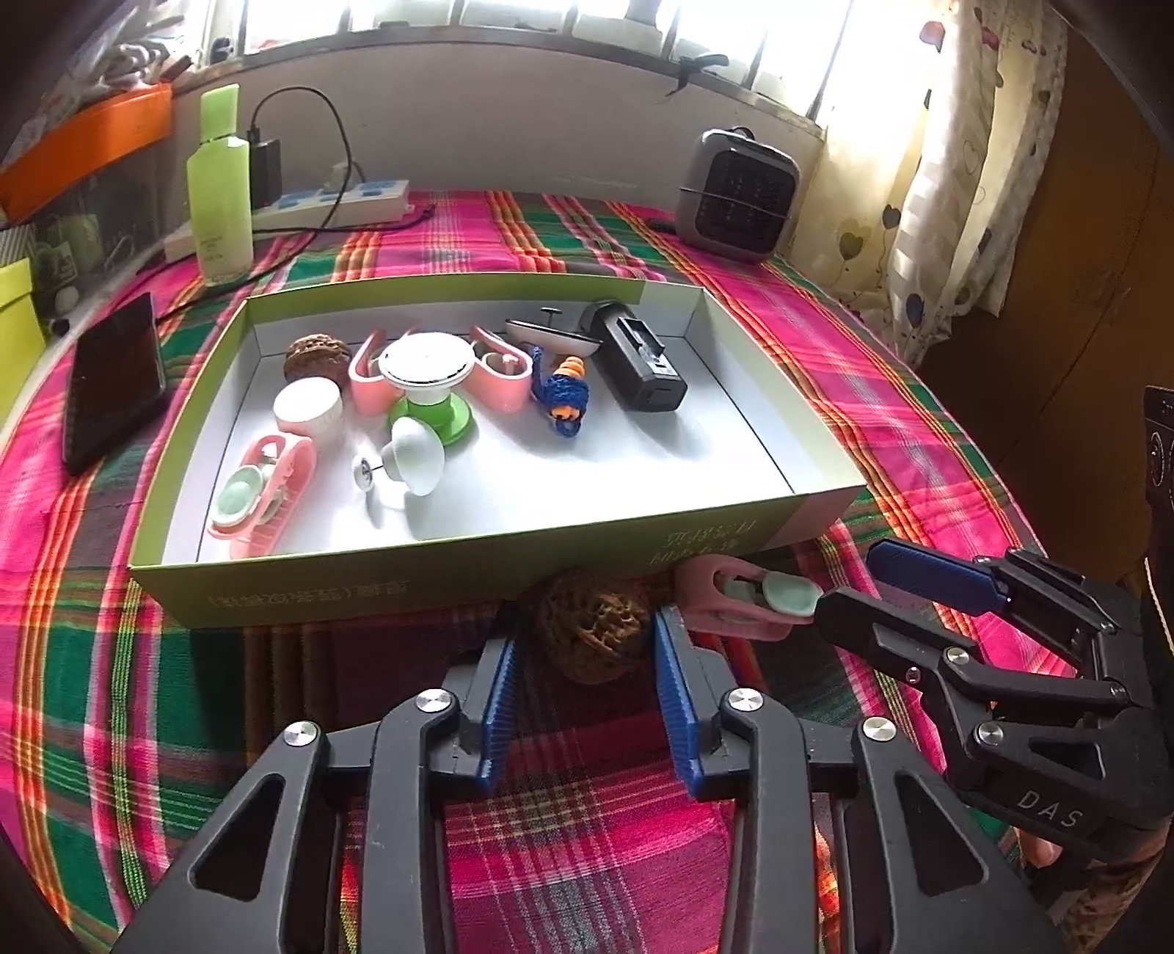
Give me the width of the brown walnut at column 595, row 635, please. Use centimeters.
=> 2.9
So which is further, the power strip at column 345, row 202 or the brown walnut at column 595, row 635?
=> power strip
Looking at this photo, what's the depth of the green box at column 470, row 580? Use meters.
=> 0.115
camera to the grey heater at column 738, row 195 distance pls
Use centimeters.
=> 34.9
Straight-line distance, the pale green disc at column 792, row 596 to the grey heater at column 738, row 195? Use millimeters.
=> 401
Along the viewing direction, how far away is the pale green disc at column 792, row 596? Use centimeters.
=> 12.8
